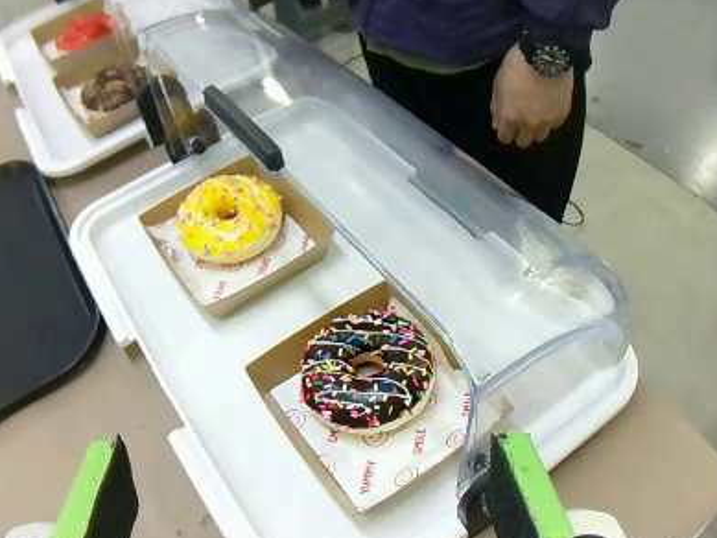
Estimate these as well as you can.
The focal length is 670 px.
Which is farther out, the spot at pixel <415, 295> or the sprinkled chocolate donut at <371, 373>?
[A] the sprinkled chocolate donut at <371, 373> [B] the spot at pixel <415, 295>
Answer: [A]
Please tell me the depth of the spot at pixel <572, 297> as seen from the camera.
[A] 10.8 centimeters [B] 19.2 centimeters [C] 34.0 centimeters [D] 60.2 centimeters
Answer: [C]
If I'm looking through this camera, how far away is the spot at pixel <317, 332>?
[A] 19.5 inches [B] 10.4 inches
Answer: [A]
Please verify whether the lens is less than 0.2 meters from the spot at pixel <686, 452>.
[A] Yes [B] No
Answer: [B]
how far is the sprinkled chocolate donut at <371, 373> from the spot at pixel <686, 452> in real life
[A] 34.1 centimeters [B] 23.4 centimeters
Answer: [B]
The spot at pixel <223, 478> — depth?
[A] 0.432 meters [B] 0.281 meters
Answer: [A]
